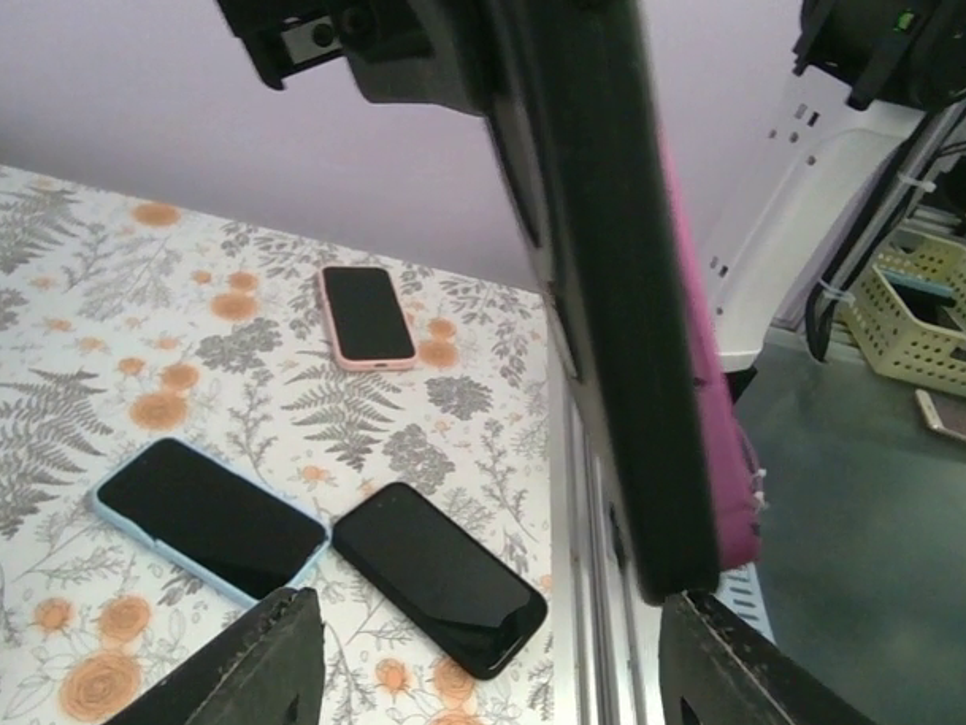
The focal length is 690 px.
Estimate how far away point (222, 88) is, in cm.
71.8
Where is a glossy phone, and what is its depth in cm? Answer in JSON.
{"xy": [364, 316], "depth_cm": 66.2}
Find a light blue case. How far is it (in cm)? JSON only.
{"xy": [102, 511], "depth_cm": 45.0}
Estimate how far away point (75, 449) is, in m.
0.487
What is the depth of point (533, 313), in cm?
75.6
